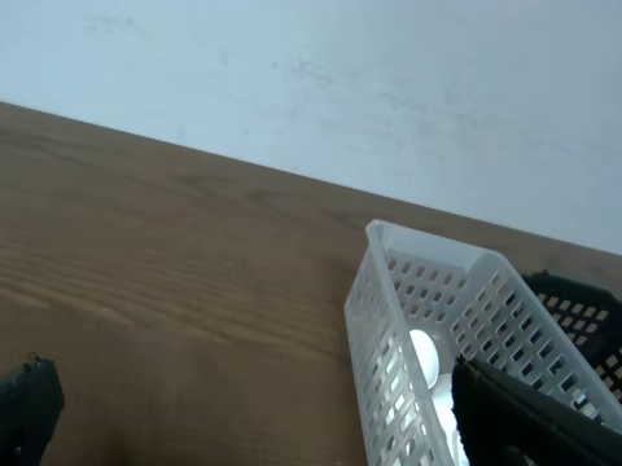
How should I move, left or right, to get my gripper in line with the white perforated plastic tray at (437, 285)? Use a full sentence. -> To bring the tool in line with the white perforated plastic tray, nudge it right.
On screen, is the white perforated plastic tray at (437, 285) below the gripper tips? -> No.
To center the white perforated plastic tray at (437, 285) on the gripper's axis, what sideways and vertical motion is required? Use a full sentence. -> Aligning the claw with the white perforated plastic tray at (437, 285) in gripper coordinates takes 166 millimeters right and 136 millimeters down.
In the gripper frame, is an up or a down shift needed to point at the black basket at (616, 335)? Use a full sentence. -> In the end effector's frame, the vertical direction toward the black basket at (616, 335) is down.
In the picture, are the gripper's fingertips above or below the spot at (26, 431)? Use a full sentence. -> In the picture, the gripper's fingertips are above the spot at (26, 431).
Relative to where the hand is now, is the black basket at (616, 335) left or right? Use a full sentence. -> To reach the black basket, the hand has to go right.
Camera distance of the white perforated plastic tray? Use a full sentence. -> The white perforated plastic tray sits 378 millimeters from the camera.
